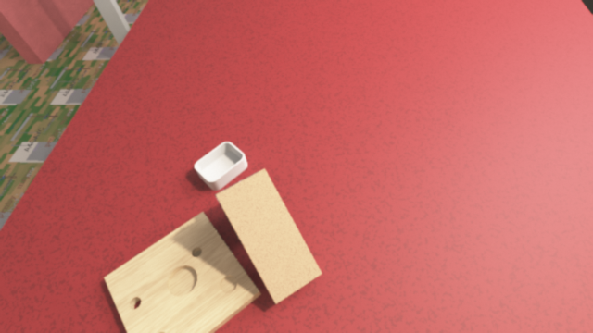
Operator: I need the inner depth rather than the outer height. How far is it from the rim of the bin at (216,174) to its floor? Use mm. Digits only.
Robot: 22
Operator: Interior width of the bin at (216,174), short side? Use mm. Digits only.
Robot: 48
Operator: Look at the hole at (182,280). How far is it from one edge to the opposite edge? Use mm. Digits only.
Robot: 40
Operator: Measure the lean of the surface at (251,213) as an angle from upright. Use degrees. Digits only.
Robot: 55
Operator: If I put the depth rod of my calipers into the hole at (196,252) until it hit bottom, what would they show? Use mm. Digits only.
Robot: 10
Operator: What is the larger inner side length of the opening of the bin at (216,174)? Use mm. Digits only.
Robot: 67
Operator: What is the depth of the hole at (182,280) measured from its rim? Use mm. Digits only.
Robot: 9
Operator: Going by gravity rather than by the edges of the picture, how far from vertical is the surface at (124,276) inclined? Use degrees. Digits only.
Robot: 90
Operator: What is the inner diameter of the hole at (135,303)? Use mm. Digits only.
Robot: 15
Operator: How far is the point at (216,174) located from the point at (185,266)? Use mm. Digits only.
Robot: 155
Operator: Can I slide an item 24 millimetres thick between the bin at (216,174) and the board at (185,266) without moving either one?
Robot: yes
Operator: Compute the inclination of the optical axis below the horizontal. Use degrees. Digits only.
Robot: 54
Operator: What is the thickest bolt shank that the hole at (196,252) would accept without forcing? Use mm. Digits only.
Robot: 14
